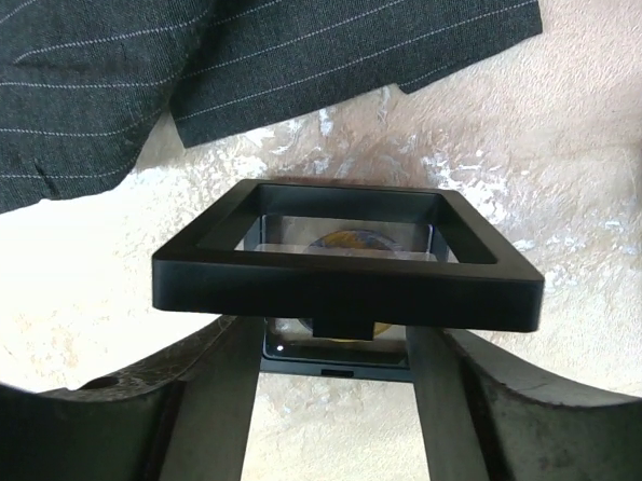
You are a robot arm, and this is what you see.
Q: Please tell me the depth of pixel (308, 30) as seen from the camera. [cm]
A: 12.7 cm
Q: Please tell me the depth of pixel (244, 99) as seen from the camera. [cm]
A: 13.7 cm
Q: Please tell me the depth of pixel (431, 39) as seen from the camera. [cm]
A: 12.6 cm
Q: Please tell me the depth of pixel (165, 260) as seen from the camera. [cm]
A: 8.3 cm
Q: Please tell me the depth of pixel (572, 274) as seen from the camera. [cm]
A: 15.0 cm
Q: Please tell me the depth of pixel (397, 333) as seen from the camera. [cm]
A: 14.7 cm
